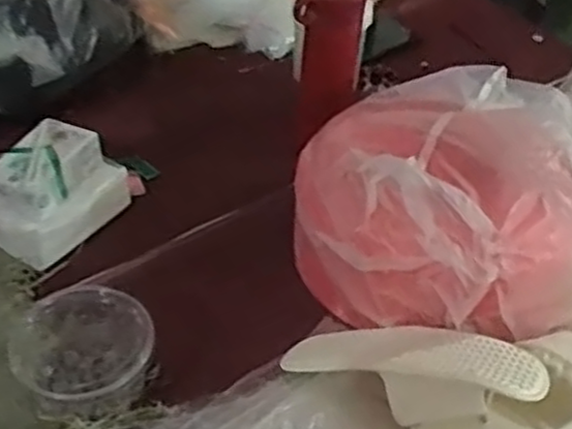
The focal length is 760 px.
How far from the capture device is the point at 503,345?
2.097ft

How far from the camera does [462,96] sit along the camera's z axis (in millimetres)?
797

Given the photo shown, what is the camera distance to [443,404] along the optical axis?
1.973 feet

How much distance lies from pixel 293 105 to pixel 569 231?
395 millimetres

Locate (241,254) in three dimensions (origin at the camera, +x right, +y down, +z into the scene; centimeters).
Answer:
(-4.7, 4.2, 80.0)

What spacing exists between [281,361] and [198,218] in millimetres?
219

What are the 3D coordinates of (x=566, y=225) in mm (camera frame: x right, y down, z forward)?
(247, 10, 662)

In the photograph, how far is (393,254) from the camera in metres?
0.626

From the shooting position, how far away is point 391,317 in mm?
684

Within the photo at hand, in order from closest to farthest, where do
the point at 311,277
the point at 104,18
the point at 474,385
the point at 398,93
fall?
the point at 474,385 → the point at 311,277 → the point at 398,93 → the point at 104,18

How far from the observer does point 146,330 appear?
64.8 cm

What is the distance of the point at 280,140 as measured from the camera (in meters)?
0.890

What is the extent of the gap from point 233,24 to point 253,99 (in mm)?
155

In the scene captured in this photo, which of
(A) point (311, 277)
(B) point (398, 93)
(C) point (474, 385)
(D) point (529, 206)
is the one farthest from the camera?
(B) point (398, 93)

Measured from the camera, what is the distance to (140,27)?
1.048 metres

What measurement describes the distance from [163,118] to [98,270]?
0.240 m

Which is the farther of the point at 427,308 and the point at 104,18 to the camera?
the point at 104,18

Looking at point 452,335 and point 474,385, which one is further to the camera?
point 452,335

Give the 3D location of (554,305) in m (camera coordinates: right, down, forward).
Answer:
(0.243, 0.082, 0.678)

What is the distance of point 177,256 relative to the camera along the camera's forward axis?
0.788 meters

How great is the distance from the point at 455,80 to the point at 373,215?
0.879 feet

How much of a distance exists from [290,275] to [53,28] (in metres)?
0.395

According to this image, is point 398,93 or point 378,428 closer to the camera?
point 378,428
